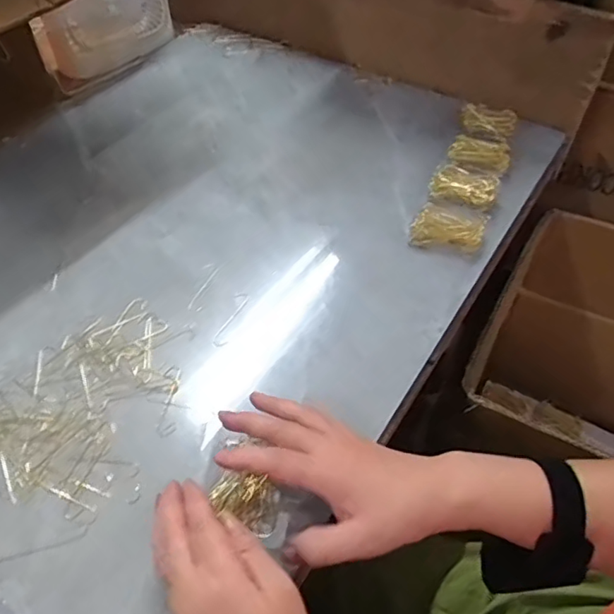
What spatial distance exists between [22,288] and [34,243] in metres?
0.064

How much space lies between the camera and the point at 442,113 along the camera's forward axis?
29.67 inches

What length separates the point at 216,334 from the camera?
0.516 meters

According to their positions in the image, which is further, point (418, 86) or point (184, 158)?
point (418, 86)

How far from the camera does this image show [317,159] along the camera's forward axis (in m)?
0.694

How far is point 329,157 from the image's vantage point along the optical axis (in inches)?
27.31

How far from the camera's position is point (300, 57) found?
0.866 metres

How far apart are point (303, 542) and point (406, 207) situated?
396 millimetres

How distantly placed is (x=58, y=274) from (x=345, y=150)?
36.8cm

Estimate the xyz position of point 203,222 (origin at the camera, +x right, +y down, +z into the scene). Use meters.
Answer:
(-0.114, -0.093, 0.615)

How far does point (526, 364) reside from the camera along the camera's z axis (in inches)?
38.00

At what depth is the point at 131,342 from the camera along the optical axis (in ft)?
1.653

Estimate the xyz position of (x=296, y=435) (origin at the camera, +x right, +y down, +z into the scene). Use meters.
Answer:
(-0.007, 0.091, 0.395)

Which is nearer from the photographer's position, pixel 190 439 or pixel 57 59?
pixel 190 439

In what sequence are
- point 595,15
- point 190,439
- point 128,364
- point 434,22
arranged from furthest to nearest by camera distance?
point 434,22, point 595,15, point 128,364, point 190,439

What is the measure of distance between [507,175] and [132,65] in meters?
0.582

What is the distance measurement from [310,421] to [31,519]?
213mm

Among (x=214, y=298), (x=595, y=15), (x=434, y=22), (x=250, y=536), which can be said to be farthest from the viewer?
(x=434, y=22)

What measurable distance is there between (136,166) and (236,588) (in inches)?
20.35

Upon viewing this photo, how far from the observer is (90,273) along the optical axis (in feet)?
1.855

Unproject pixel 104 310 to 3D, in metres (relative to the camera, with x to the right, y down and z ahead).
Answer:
(-0.193, 0.004, 0.533)

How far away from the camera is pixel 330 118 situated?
0.770 m
